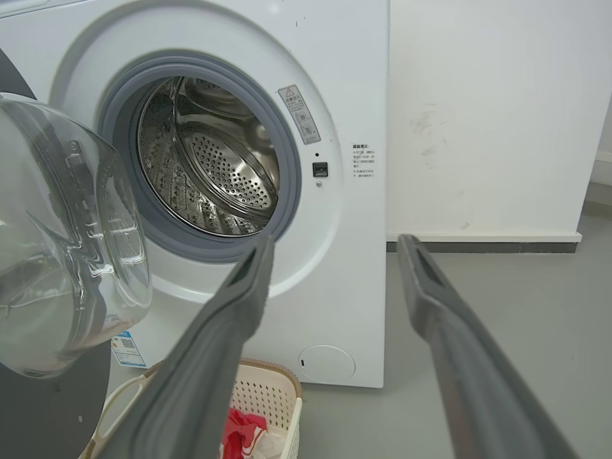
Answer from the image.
the spot at pixel 236,343 depth (from camera) - 0.081 meters.
the spot at pixel 466,195 observed depth - 1.023 meters.
Distance (the spot at pixel 491,146, the spot at pixel 466,195) - 0.173 meters.
